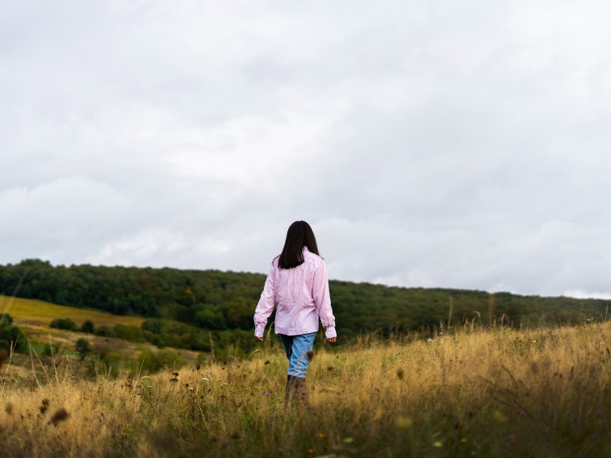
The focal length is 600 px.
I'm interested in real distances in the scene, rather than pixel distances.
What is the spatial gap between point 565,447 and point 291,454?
1.88 metres

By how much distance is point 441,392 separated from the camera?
5487 millimetres

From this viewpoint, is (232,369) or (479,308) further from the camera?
(479,308)

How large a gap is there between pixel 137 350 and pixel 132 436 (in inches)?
424

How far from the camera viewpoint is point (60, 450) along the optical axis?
17.6ft

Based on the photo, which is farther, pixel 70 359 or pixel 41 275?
pixel 41 275

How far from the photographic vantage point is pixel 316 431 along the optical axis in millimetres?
4376

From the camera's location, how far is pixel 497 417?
3.84 m

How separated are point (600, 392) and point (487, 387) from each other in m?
0.90

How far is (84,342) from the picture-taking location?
17378mm

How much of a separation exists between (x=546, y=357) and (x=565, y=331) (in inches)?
160

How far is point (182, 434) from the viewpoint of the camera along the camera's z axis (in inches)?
216

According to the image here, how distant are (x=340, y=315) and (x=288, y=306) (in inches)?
1311

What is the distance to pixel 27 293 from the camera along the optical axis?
49.8 m

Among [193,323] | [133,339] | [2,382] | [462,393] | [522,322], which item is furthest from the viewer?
[193,323]

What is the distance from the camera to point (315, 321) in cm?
657

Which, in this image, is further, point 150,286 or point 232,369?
point 150,286

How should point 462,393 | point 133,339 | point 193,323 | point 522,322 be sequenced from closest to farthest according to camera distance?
point 462,393 < point 522,322 < point 133,339 < point 193,323

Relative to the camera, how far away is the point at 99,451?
515cm

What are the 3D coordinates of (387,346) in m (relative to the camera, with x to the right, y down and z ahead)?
(1.79, 2.56, 13.05)

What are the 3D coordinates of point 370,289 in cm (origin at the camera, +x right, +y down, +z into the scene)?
(633, 584, 5800)

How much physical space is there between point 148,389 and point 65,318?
4094 cm

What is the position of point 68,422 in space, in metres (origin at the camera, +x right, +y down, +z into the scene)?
(-2.35, 1.92, 5.90)
